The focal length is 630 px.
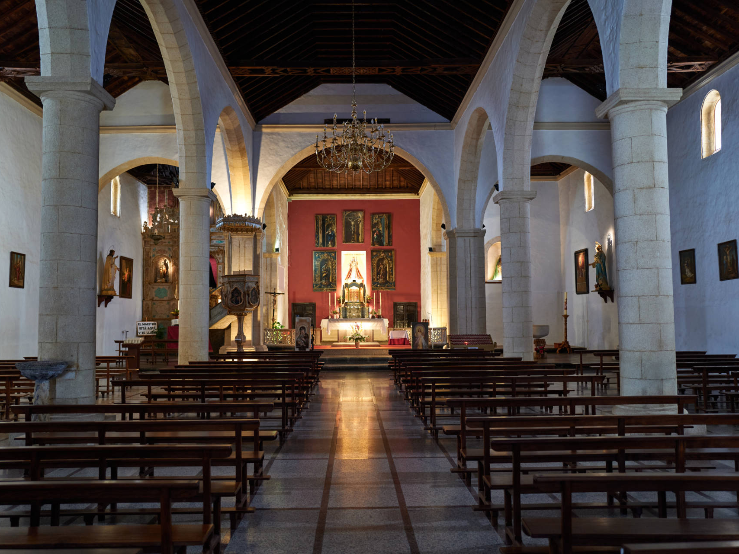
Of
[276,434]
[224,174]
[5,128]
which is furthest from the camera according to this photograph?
[224,174]

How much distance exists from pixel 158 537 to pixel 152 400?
611 cm

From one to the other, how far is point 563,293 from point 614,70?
16468 mm

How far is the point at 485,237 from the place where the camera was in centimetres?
2299

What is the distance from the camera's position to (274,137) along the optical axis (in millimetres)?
18198

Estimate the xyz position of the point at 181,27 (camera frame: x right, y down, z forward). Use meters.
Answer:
(-3.15, -4.19, 10.53)

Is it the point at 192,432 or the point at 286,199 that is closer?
the point at 192,432

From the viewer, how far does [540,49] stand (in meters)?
11.0

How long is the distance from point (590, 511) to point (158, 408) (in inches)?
127

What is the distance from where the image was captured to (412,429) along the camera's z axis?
7453 millimetres

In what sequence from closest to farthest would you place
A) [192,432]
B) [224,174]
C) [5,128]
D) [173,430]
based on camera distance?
1. [173,430]
2. [192,432]
3. [5,128]
4. [224,174]

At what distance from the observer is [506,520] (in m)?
3.70

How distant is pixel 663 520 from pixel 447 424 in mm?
5126

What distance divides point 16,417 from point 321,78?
1415 centimetres

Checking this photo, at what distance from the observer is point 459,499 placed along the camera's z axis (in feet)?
14.7

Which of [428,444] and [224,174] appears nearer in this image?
[428,444]

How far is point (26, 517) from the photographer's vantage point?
3982 mm

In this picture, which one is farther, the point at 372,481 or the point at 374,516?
the point at 372,481

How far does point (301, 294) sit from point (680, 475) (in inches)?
975

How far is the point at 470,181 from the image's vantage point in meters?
17.3

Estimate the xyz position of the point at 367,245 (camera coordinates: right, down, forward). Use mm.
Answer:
(-105, -1362, 27141)

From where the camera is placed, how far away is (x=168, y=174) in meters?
21.5

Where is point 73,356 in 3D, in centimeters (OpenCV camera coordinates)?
(-291, 78, 618)
